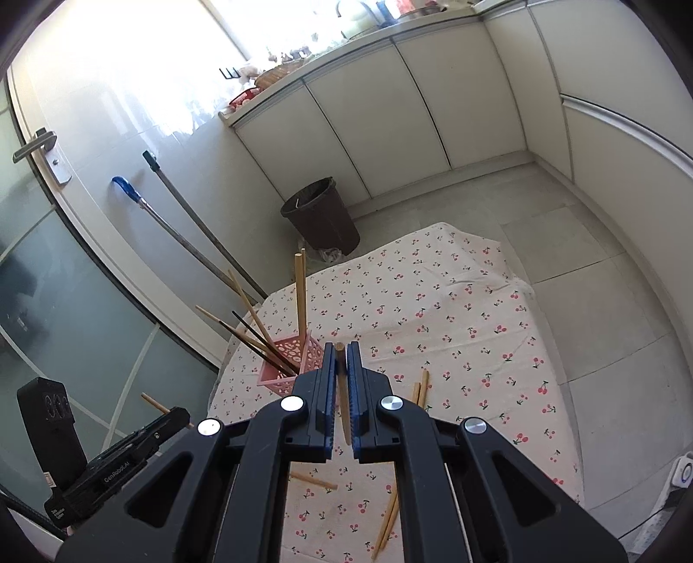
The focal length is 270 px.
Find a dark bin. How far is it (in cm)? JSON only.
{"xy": [316, 210], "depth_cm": 98.2}
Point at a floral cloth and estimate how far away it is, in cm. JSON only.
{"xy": [436, 299], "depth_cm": 39.7}
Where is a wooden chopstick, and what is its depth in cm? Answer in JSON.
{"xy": [299, 270], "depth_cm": 30.3}
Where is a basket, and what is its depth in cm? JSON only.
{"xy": [289, 347], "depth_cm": 38.2}
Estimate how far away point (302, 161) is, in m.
1.116
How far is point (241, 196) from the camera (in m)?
1.004
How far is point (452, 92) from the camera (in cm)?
79.4
